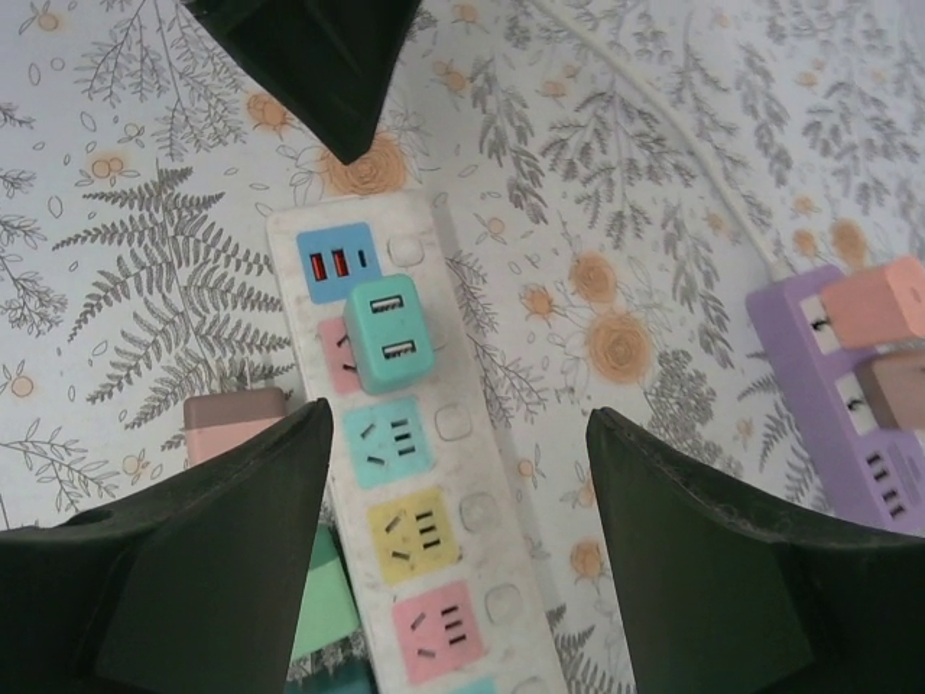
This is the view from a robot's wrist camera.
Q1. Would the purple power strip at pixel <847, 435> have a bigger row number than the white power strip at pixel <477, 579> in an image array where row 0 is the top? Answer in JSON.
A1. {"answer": "no"}

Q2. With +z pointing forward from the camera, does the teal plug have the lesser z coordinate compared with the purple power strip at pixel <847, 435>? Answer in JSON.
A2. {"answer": "yes"}

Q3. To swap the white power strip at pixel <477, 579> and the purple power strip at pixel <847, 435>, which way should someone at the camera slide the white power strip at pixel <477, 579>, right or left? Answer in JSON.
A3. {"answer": "right"}

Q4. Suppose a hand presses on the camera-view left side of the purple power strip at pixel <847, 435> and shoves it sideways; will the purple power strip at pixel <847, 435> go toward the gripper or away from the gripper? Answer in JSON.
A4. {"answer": "away from the gripper"}

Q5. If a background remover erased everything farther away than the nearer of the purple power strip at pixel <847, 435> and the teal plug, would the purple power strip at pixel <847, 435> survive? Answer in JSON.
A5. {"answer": "no"}

